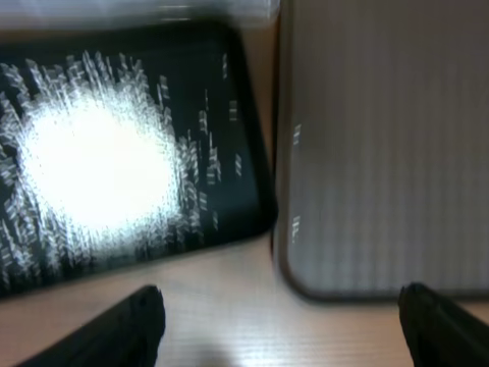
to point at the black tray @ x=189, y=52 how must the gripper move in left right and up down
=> Left 0.078 m; up 0.049 m.
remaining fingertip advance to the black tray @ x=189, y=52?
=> About 0.238 m.
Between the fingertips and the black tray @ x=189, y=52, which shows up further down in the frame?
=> The fingertips.
